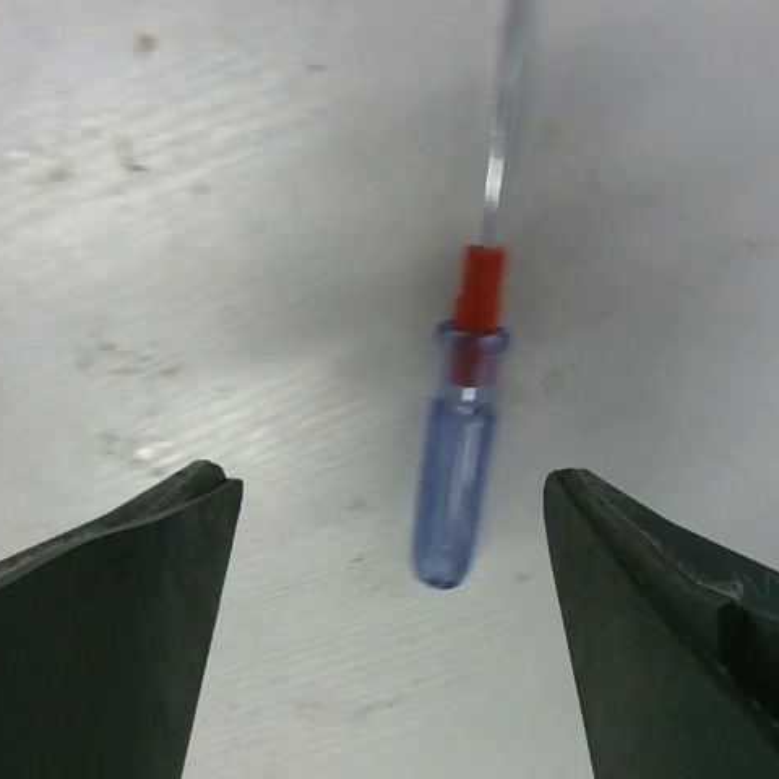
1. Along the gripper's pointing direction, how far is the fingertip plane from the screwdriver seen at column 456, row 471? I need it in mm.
38 mm
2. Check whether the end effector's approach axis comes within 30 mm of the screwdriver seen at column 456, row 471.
No
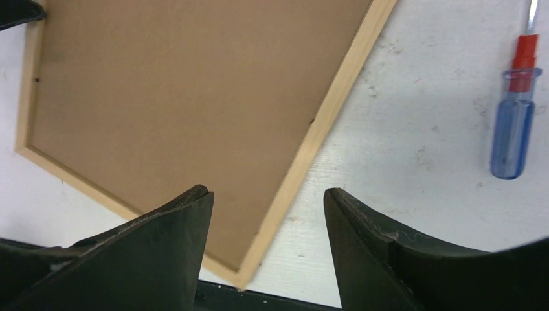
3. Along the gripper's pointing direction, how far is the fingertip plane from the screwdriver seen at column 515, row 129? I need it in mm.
64 mm
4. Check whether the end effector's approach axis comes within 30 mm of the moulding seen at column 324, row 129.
No
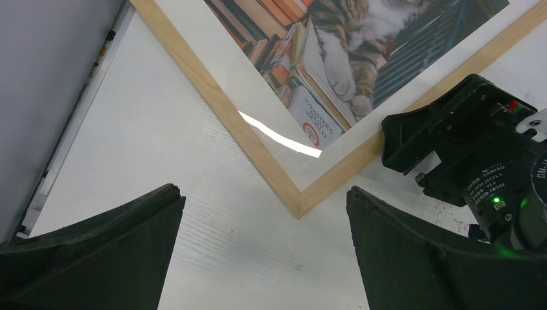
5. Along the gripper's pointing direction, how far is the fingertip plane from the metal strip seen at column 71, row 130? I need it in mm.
139 mm
